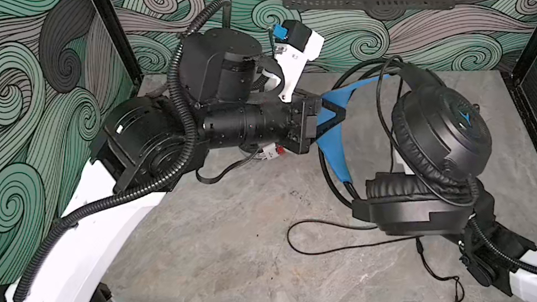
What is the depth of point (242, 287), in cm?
83.9
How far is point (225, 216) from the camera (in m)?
0.944
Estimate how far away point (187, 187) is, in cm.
98.9
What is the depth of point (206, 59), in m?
0.350
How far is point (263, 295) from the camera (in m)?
0.827
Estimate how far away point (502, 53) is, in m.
1.247
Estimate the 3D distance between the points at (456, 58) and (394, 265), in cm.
69.1
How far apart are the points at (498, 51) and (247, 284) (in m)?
0.984
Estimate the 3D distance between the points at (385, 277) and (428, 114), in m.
0.620
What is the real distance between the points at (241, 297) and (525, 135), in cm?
85.1
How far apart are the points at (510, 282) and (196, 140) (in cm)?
48.3
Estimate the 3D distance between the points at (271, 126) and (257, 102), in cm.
3.2
